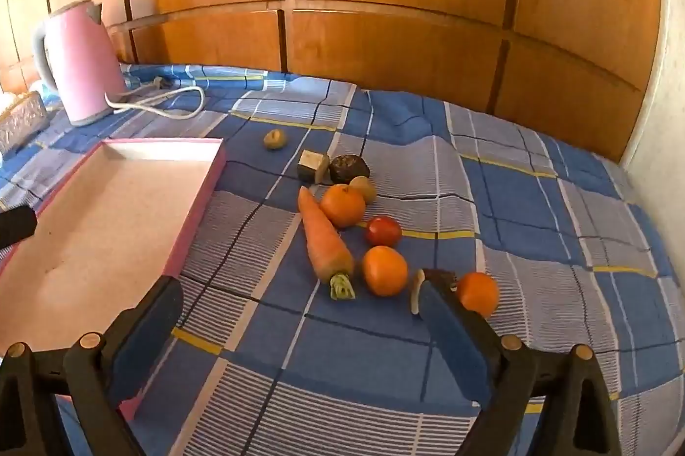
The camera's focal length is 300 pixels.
Does moving the small greenish fruit at pixel x=276, y=139 to where the carrot is mean moving it farther from the camera or closer to the camera? closer
Look at the red tomato at pixel x=383, y=232. Is the small greenish fruit at pixel x=276, y=139 farther from the camera than that, or closer? farther
quick one: does the small greenish fruit at pixel x=276, y=139 move right or left to get to the red tomato at pixel x=383, y=232? right
Keeping the red tomato at pixel x=383, y=232 where it is, which way must the empty pink-rimmed box at pixel x=204, y=192 be moved to reach it, right or left? right
Which direction in the image, down or up, should the pink kettle be moved toward the dark fruit at pixel x=349, y=168? down
To reach the empty pink-rimmed box at pixel x=204, y=192, which way would the carrot need to slide across the image, right or left? left
